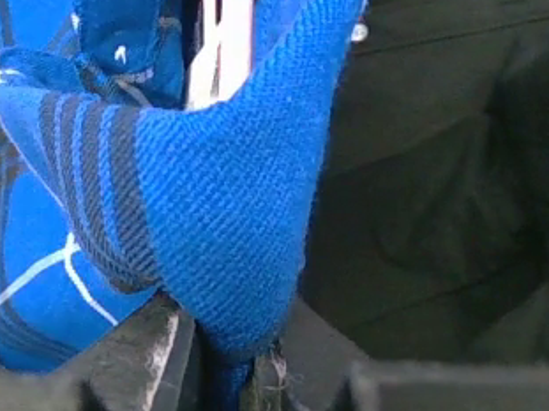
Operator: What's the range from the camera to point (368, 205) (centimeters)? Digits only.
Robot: 39.8
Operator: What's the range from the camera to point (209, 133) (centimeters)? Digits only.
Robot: 8.8
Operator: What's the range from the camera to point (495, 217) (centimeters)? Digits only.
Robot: 36.7
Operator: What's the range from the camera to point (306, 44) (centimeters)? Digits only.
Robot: 9.0
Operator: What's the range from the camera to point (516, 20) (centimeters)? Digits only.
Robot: 39.0
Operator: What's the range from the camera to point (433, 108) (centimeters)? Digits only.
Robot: 39.8
